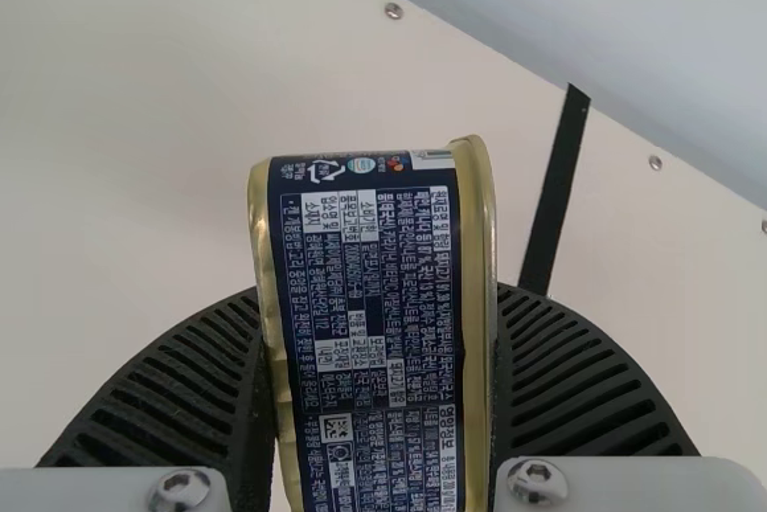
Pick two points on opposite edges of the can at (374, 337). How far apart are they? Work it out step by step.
Actual size ~ 4.4 cm
Opposite edges: (266, 347), (495, 326)
Size in the image = sqrt((495 - 266)**2 + (347 - 326)**2) = 230 px
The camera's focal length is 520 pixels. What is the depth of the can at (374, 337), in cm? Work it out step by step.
Depth = focal length * actual size / size in the image = 520 * 4.4 / 230 = 9.9 cm
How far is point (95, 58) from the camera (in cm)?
30.9
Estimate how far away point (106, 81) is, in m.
0.308
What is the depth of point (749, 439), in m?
0.431
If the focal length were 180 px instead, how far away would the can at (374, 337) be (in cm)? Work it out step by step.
Depth = focal length * actual size / size in the image = 180 * 4.4 / 230 = 3.4 cm
